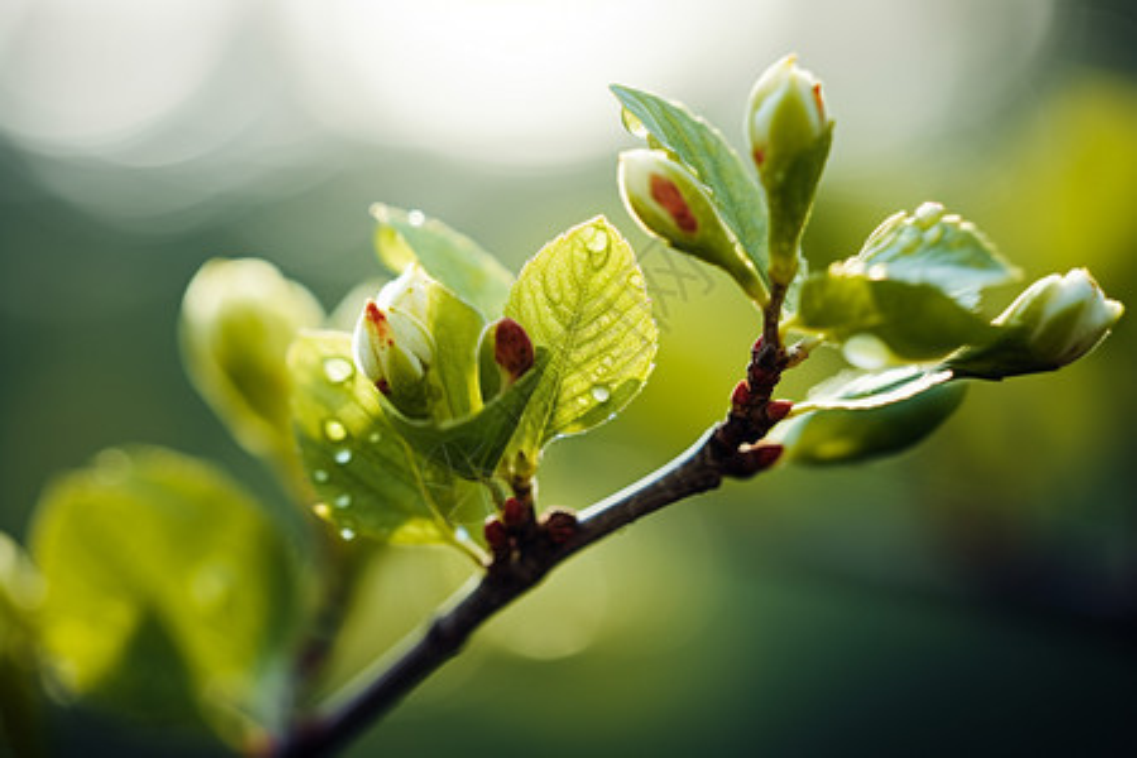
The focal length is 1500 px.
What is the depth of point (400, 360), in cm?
12.1
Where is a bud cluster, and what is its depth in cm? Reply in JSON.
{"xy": [415, 344], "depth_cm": 12.2}
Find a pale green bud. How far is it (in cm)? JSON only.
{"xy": [789, 155], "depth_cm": 11.4}
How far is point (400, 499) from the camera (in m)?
0.134
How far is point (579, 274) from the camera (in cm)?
12.0
